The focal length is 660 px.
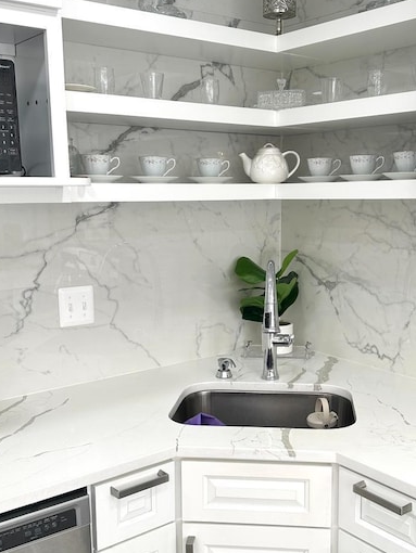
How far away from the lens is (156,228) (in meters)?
2.27

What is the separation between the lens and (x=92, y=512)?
1.52 m

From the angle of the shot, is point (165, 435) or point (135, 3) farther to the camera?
point (135, 3)

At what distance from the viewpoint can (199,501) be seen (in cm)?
166

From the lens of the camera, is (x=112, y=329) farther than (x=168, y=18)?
Yes

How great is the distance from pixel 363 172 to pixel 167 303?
2.66ft

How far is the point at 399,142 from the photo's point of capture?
210cm

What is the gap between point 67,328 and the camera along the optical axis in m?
2.11

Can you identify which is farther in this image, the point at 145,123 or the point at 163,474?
the point at 145,123

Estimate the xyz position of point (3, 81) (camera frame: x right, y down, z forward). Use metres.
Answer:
(-0.46, -0.44, 1.56)

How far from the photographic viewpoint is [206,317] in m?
2.42

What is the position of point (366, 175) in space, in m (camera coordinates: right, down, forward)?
(0.47, -0.30, 1.95)

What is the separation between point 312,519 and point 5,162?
1.14m

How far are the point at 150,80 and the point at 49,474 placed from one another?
1177 millimetres

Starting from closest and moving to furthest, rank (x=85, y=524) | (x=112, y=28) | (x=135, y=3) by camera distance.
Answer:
(x=85, y=524) → (x=112, y=28) → (x=135, y=3)

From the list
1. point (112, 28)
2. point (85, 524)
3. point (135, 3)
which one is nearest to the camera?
point (85, 524)

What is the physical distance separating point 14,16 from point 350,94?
1.14m

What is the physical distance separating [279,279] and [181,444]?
0.96 meters

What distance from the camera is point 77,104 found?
1.73m

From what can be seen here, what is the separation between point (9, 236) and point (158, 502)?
0.89 m

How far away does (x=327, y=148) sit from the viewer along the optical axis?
2377 mm

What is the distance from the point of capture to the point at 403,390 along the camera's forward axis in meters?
2.00

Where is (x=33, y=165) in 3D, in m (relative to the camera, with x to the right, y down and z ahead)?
(-0.44, -0.28, 1.71)
